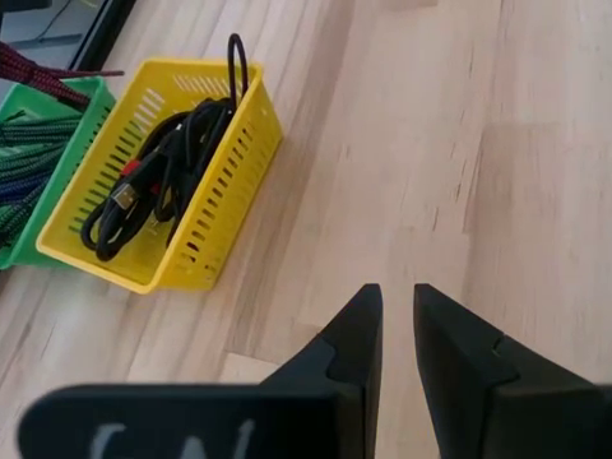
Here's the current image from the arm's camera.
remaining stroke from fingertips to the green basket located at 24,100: 27.1 cm
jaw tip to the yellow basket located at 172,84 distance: 27.6 cm
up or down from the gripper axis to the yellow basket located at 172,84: up
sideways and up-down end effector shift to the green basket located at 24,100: 30.0 cm left, 4.3 cm up
